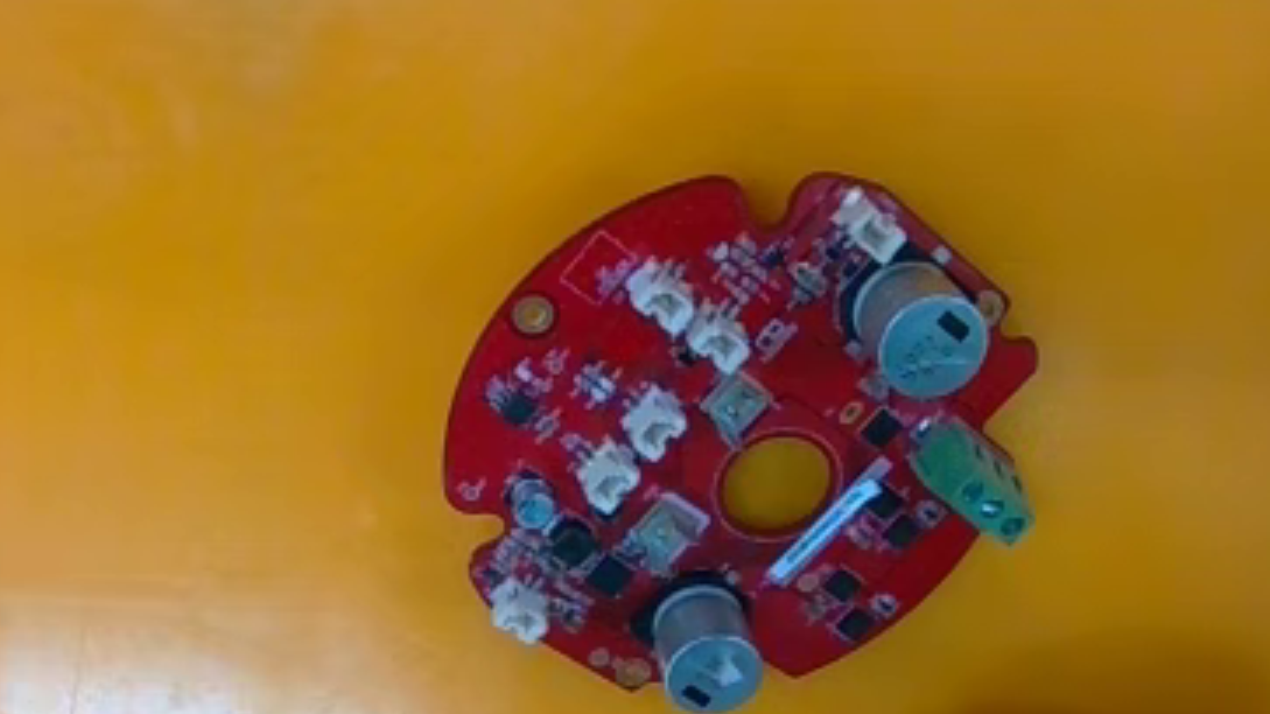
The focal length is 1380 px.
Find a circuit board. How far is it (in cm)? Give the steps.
Pixel: (603, 418)
Edges: (449, 432), (977, 432)
Apparent size = 977 − 449 = 528 px
Physical size ≈ 8.3 cm
Distance = focal length × physical size / apparent size = 1380 × 8.3 / 528 = 21.7 cm
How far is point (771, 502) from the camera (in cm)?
22.8
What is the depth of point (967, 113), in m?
0.206
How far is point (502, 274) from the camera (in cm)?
21.3
